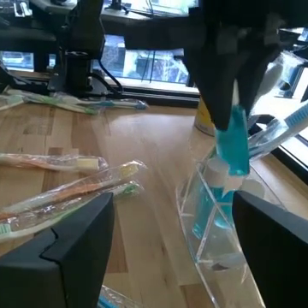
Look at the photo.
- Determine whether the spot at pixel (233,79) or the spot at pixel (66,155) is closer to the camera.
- the spot at pixel (233,79)
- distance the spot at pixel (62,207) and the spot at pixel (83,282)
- 10.0 inches
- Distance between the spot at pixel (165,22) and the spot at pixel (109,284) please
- 8.4 inches
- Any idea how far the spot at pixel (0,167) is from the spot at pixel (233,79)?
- 12.0 inches
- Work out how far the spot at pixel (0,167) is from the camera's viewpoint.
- 14.0 inches
